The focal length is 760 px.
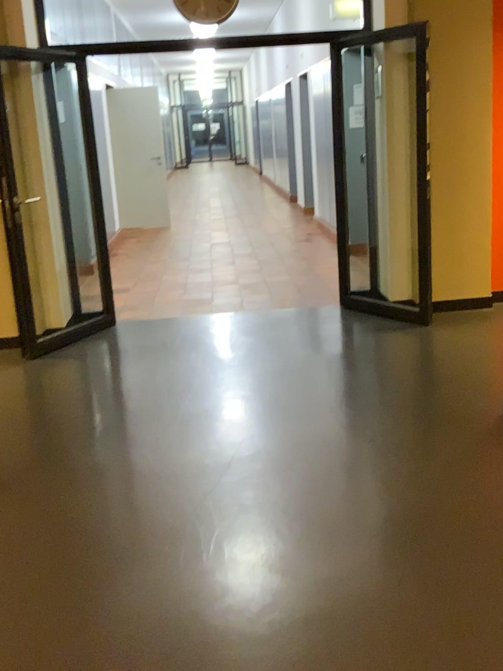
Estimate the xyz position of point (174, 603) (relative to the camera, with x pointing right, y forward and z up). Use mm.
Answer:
(-237, 2431, -826)

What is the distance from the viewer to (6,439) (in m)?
3.80

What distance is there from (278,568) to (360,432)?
45.7 inches

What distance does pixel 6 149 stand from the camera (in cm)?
480

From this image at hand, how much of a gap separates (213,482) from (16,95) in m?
3.04

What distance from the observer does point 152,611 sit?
2402mm

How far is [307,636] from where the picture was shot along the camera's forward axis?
2.24 metres

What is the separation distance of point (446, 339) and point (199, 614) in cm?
300

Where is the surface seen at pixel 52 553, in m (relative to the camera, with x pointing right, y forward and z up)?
(-0.70, 2.76, -0.76)

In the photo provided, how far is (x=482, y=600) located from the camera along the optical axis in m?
2.32

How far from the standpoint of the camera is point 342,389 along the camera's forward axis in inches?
165

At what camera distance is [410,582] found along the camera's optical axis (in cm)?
244

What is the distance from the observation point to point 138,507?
3.05m

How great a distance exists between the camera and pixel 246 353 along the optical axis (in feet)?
16.2

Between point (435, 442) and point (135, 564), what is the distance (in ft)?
4.82

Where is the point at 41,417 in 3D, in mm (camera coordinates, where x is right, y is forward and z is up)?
(-1094, 4064, -427)
